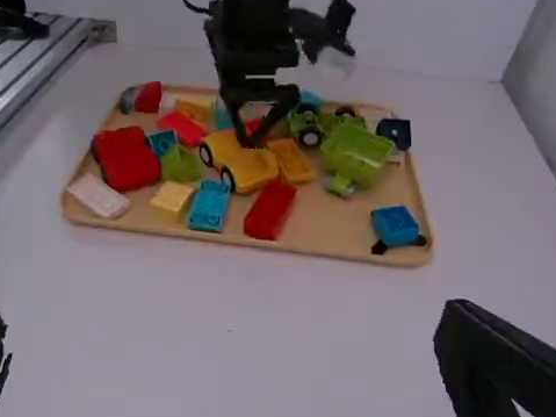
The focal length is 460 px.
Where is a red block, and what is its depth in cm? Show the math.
Position in the image: (266, 218)
Edges: (254, 203), (285, 219)
Span in the image = sqrt((285 - 254)^2 + (219 - 203)^2) = 35 px
True span: about 3.4 cm
Depth = focal length * true span / span in the image = 460 * 3.4 / 35 = 44.7 cm
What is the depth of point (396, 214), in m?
0.45
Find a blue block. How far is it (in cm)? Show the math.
Position in the image: (395, 225)
Edges: (373, 229), (417, 224)
Span in the image = sqrt((417 - 373)^2 + (229 - 224)^2) = 44 px
True span: about 4.1 cm
Depth = focal length * true span / span in the image = 460 * 4.1 / 44 = 42.9 cm
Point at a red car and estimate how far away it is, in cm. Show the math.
Position in the image: (123, 155)
Edges: (101, 169), (150, 148)
Span in the image = sqrt((150 - 101)^2 + (169 - 148)^2) = 53 px
True span: about 5.8 cm
Depth = focal length * true span / span in the image = 460 * 5.8 / 53 = 50.3 cm
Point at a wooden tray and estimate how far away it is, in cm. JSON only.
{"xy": [327, 225], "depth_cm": 46.3}
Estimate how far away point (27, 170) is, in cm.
52.2
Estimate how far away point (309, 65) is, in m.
0.73
